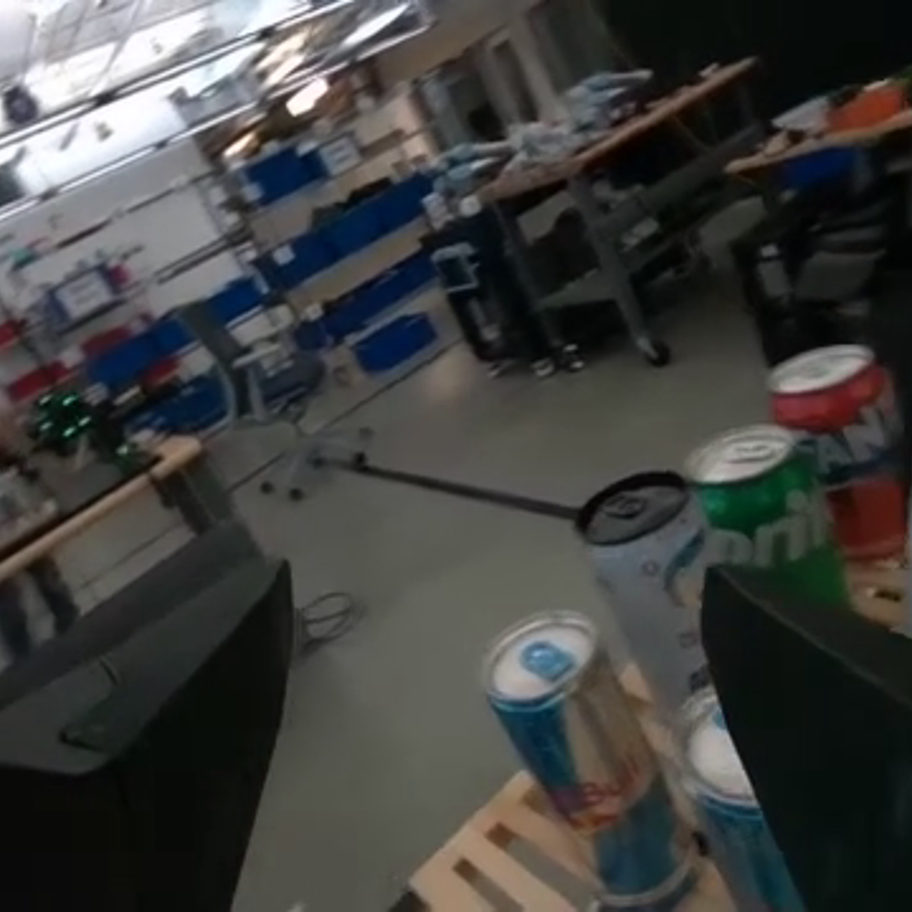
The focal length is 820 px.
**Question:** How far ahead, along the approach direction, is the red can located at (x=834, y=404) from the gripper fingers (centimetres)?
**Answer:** about 34.0 centimetres

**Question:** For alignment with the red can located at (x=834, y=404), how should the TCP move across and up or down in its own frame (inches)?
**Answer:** right 8.1 inches, down 2.7 inches

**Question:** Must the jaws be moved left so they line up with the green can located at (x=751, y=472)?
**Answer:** no

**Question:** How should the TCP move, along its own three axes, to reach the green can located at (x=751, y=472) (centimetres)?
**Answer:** right 14.2 centimetres, down 8.8 centimetres, forward 28.6 centimetres

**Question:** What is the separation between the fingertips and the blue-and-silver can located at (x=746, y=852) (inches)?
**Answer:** about 7.2 inches

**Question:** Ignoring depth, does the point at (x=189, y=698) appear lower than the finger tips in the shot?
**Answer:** yes

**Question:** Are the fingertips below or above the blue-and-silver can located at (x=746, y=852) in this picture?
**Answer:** above

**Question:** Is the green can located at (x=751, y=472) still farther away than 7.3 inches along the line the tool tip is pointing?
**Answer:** yes

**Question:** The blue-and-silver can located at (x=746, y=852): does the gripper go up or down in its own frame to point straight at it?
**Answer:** down

